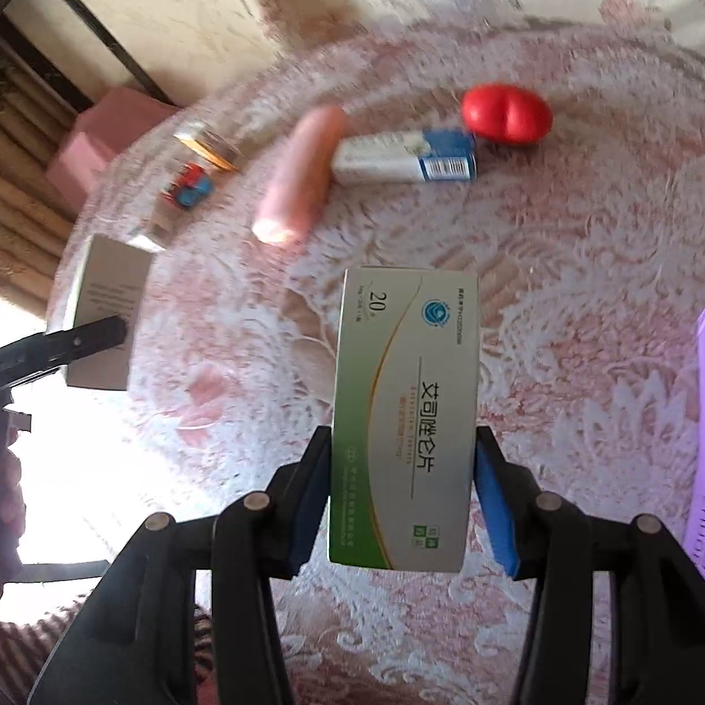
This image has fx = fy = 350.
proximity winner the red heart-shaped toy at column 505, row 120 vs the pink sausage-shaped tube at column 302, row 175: The red heart-shaped toy
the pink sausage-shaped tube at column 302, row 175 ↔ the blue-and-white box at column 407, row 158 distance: 8.8 centimetres
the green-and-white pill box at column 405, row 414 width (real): 4.6 centimetres
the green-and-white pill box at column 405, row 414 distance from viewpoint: 11.0 centimetres
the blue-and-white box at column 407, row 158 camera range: 24.2 centimetres
